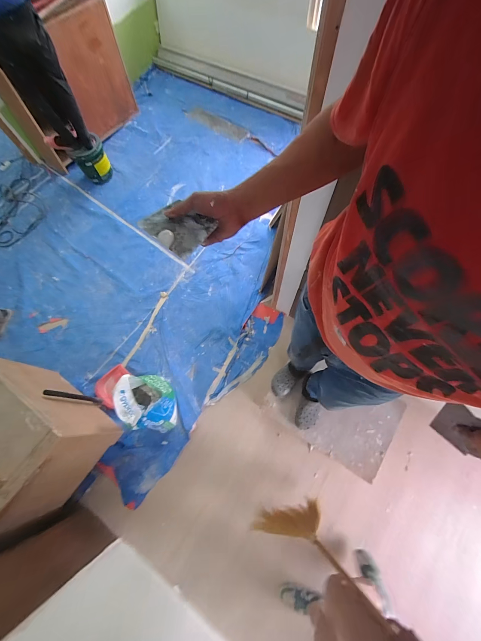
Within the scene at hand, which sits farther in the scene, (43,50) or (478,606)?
(43,50)

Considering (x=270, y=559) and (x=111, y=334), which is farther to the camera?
(x=111, y=334)

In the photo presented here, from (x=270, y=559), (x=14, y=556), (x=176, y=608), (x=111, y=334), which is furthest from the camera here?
(x=111, y=334)

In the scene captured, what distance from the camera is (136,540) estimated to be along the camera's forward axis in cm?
158.9

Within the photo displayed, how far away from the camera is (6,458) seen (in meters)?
1.091

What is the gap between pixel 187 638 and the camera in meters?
1.306

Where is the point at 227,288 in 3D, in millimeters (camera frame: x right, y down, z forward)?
(-106, -259, 2196)

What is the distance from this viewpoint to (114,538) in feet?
5.076

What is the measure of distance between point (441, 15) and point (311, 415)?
132.2 centimetres

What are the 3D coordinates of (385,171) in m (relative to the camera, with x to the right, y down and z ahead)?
(0.118, -0.121, 0.219)

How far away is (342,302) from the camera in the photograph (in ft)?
1.130

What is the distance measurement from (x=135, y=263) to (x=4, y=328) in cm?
108.1

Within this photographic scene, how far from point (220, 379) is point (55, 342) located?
1.278 metres

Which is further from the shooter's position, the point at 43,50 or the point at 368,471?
the point at 43,50

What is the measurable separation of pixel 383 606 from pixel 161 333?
1991 millimetres

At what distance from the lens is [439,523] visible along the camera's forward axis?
5.248 feet

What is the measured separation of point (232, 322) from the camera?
2.067 metres

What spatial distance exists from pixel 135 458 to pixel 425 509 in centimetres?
182.8

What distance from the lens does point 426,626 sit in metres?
1.337

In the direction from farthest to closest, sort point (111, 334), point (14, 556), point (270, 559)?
1. point (111, 334)
2. point (270, 559)
3. point (14, 556)

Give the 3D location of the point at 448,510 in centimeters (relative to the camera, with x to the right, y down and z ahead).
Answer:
(127.0, 116.3, 163.5)

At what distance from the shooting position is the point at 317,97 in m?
0.813

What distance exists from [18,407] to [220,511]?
4.416ft
